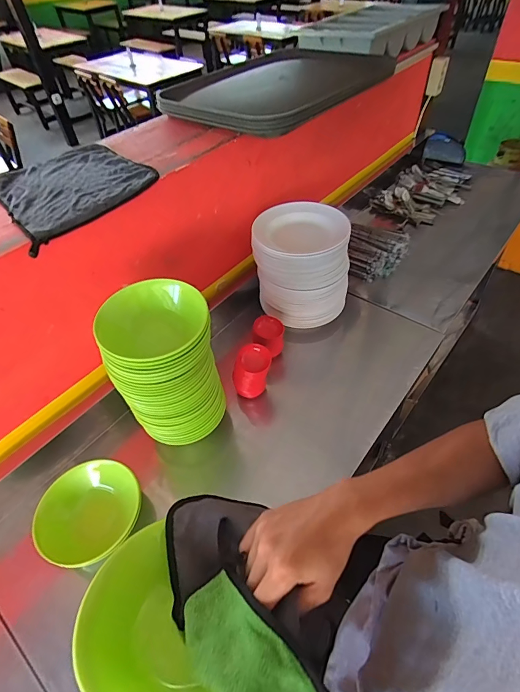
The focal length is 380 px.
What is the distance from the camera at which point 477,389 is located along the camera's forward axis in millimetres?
1799

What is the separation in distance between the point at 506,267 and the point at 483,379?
1.082m

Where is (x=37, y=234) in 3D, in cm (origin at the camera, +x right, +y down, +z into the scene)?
(-34.6, -17.4, 58.6)

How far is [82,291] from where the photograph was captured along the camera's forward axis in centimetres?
68.7

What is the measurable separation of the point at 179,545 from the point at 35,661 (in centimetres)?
43.2

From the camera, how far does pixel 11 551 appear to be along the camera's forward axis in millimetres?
708

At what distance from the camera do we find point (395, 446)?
5.368ft

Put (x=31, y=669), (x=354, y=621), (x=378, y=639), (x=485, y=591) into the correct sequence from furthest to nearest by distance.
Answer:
(x=31, y=669) → (x=354, y=621) → (x=378, y=639) → (x=485, y=591)

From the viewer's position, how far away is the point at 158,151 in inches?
31.39

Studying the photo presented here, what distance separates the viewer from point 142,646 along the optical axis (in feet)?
1.051

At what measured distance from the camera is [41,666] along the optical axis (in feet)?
1.884

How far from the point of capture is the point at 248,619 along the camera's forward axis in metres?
0.306

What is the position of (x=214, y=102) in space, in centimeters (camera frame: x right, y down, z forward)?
(-13.7, -73.3, 113.3)

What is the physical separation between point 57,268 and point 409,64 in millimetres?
1355

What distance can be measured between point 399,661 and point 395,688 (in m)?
0.030

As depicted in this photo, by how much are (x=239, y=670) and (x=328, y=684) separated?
0.324 metres

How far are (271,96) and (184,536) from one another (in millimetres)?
1131

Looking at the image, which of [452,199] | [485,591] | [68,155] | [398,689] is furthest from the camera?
[452,199]

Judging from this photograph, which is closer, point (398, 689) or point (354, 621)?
point (398, 689)

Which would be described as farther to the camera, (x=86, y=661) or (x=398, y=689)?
(x=398, y=689)

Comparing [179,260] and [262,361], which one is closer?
[262,361]

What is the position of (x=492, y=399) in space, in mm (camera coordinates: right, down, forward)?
(1112, 257, 1805)

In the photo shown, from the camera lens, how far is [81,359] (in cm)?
76.9
